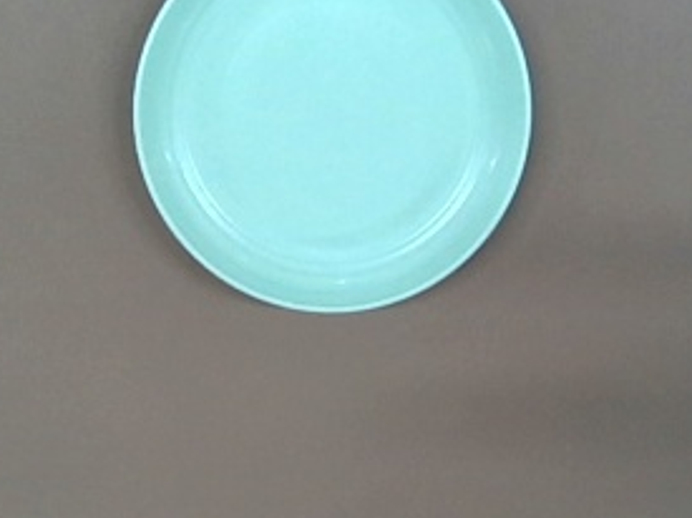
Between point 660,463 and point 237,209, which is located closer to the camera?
point 237,209

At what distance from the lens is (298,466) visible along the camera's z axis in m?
0.566

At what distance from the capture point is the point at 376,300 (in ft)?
1.705

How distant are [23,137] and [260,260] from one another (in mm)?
140

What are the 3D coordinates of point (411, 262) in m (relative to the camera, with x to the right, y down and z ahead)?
(0.035, 0.003, 0.523)

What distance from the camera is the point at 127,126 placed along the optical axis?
514 mm

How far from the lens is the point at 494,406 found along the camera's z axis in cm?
56.1

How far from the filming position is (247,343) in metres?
0.546

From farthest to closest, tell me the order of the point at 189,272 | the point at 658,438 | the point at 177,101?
1. the point at 658,438
2. the point at 189,272
3. the point at 177,101

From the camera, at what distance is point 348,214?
1.721 feet

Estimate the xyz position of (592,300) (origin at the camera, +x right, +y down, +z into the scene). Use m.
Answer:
(0.138, 0.024, 0.547)

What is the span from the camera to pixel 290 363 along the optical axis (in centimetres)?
55.0

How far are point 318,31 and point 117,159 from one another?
125 mm

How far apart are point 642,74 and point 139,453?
13.75 inches

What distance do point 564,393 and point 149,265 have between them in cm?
24.7

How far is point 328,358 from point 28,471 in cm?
18.9

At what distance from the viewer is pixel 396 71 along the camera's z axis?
0.507 metres

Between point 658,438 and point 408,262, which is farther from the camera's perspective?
point 658,438

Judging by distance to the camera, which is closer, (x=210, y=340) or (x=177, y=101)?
(x=177, y=101)

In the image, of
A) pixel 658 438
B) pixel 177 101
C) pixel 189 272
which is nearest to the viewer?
pixel 177 101

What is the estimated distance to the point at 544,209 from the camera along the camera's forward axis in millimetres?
533

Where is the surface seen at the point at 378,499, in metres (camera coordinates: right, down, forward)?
(0.019, 0.144, 0.574)

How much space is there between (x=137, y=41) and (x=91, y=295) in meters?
0.139
